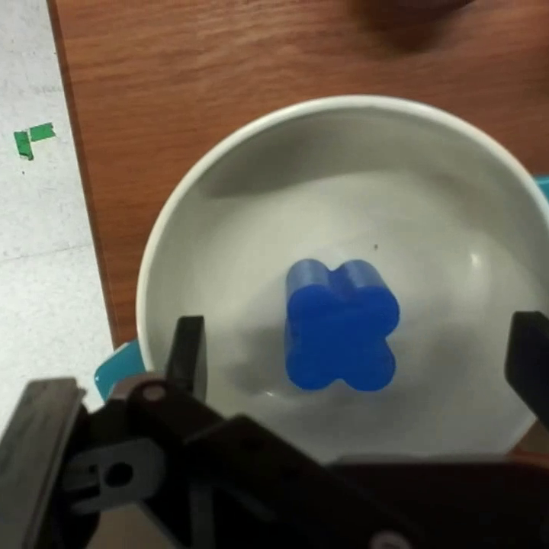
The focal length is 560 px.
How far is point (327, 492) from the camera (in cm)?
8.2
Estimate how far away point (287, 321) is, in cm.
20.2
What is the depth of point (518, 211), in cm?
15.8
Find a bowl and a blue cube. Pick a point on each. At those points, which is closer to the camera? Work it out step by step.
Bowl: at (245, 235), depth ≈ 21.5 cm
Blue cube: at (341, 335), depth ≈ 18.2 cm
Depths: 18.2 < 21.5
Closer to the camera: blue cube
